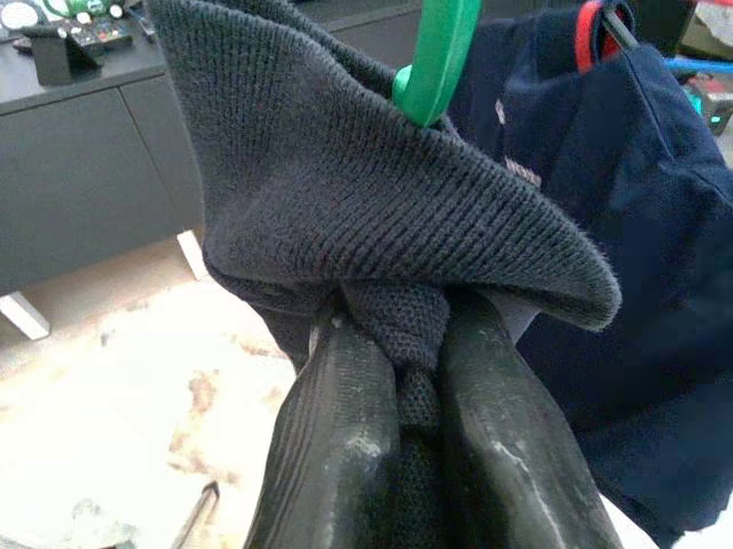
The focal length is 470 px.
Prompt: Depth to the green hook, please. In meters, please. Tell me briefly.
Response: Maybe 0.057m.

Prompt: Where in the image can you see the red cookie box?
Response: I can't tell, because I don't see any red cookie box.

